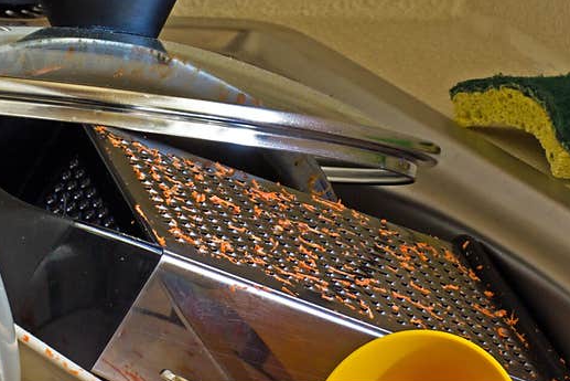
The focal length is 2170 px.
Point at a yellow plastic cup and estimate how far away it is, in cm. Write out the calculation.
Pixel: (419, 362)
Opposite edges: (335, 367), (498, 362)
Size in pixels = √((498 − 335)² + (367 − 362)²) = 163 px
Physical size ≈ 5.9 cm
Depth = focal length × physical size / size in pixels = 2170 × 5.9 / 163 = 78.5 cm
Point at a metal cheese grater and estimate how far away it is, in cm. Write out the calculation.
Pixel: (327, 253)
Opposite edges: (99, 150), (569, 372)
Size in pixels = √((569 − 99)² + (372 − 150)²) = 520 px
Physical size ≈ 22.0 cm
Depth = focal length × physical size / size in pixels = 2170 × 22.0 / 520 = 91.8 cm
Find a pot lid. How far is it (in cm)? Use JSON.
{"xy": [151, 93], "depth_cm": 87.7}
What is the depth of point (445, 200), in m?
1.078
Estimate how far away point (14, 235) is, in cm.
86.8
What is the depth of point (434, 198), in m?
1.083
